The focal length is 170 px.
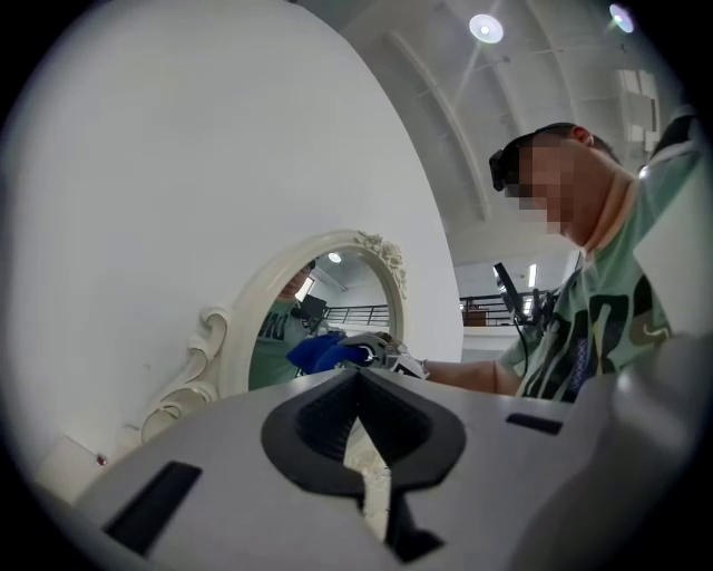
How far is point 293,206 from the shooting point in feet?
1.16

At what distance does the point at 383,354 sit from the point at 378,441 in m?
0.26

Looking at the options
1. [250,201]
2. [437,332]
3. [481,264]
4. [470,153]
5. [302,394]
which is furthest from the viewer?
[481,264]

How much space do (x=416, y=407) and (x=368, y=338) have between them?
0.31 metres

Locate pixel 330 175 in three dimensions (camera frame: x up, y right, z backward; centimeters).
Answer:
(32.4, -8.1, -44.3)

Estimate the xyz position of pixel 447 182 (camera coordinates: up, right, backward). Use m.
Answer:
(2.845, 2.478, -3.909)

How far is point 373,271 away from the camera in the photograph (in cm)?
56.3

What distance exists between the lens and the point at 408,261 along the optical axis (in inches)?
28.82

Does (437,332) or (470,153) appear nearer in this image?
(437,332)

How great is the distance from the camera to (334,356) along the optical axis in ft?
1.12

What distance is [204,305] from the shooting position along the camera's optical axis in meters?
0.22

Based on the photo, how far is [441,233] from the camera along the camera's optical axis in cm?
134.9

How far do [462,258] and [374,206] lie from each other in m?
5.74

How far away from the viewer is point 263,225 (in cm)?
30.3

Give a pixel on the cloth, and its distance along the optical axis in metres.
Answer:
[324, 352], 0.345 metres

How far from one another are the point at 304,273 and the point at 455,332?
57.90 inches

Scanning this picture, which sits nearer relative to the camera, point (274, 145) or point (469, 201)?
point (274, 145)

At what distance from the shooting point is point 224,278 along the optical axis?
0.25m

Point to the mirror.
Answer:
(345, 296)
